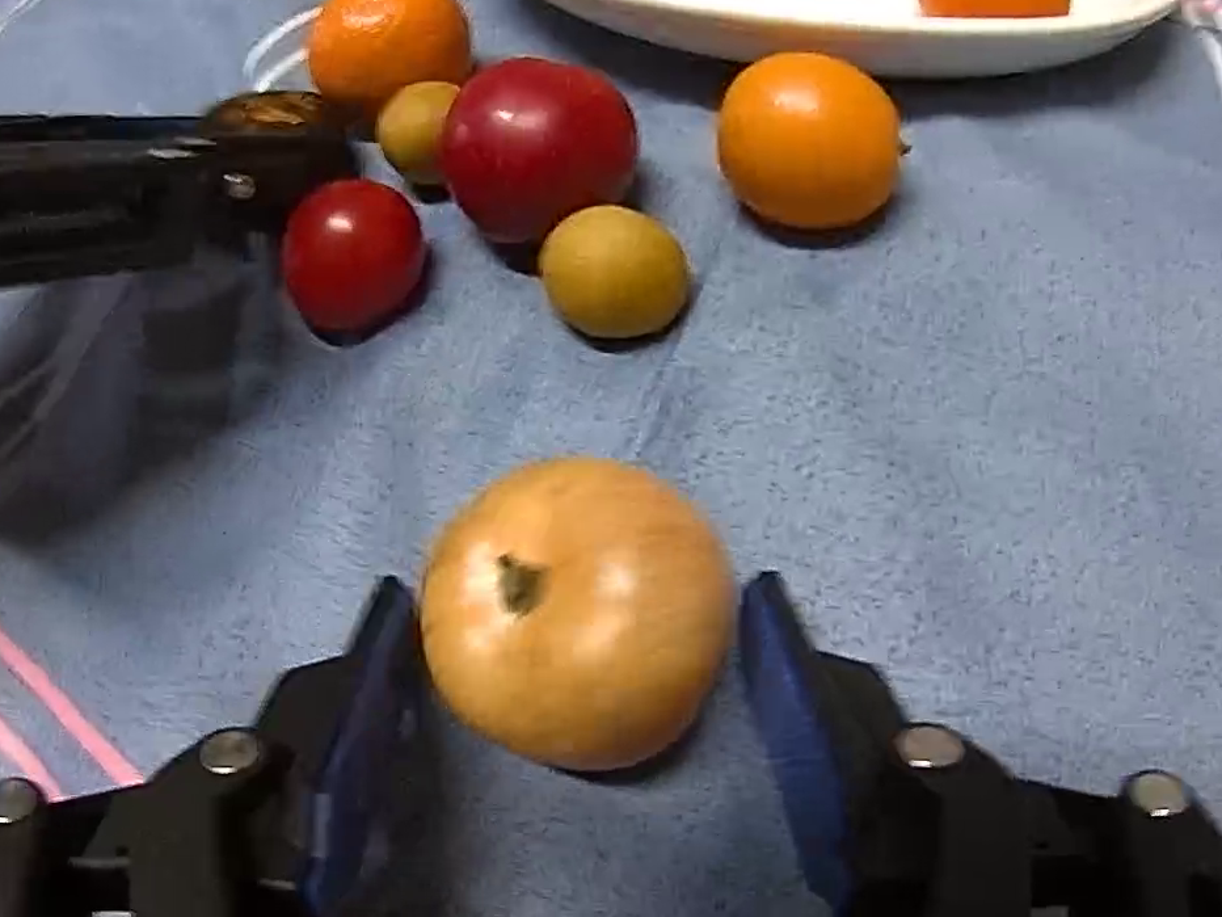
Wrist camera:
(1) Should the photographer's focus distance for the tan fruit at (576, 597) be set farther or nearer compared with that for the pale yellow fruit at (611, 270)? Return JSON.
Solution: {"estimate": "nearer"}
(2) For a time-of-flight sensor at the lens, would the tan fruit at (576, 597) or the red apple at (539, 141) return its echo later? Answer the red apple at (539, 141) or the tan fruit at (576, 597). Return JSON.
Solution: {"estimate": "the red apple"}
